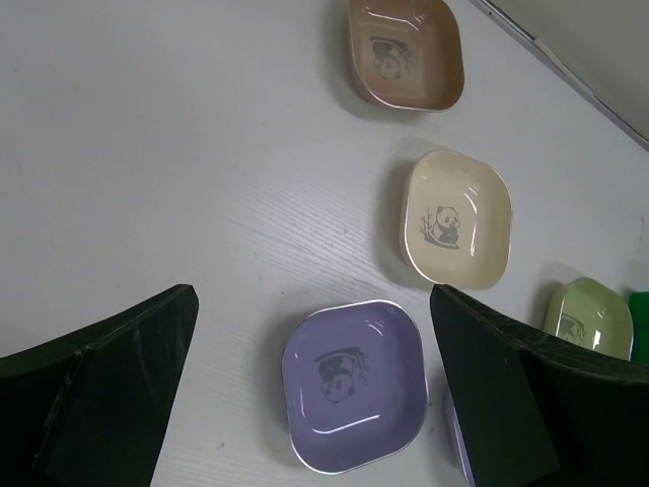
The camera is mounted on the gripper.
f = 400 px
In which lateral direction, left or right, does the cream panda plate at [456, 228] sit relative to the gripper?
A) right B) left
A
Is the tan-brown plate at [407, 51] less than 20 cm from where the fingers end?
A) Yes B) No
B
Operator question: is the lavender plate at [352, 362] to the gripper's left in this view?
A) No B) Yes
A
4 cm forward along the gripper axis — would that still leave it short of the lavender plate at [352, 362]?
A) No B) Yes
B
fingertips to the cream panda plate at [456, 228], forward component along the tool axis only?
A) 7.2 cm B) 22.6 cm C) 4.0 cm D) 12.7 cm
B
